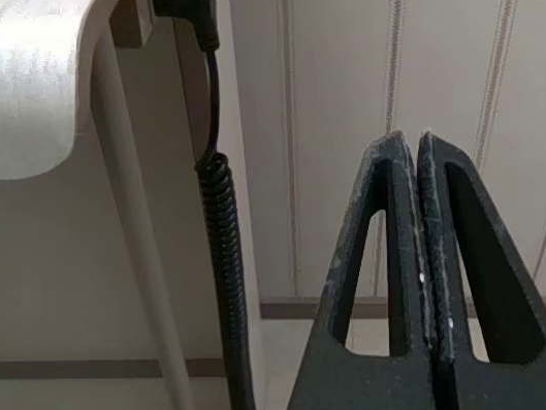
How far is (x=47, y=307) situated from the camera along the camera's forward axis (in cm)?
90.0

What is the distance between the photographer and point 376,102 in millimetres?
751

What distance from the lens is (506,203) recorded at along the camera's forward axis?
848mm

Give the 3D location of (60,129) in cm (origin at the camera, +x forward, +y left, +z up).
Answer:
(29.8, 9.1, 3.3)

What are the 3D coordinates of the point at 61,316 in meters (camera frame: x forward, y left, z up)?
(0.913, 0.274, -0.145)

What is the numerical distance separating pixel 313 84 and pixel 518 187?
0.305 m

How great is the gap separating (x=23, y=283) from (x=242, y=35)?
0.424 meters

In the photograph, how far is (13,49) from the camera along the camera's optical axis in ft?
0.970

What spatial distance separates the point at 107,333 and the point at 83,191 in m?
0.266

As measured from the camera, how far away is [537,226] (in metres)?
0.869

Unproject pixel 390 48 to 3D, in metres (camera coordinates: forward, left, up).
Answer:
(0.697, -0.127, 0.169)

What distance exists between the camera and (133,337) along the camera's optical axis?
936 millimetres

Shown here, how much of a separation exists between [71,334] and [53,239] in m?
0.193

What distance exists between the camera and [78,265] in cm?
83.7

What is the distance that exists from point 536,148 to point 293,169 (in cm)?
30.1

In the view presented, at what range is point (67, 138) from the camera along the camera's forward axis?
29.8cm

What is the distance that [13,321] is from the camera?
3.047ft
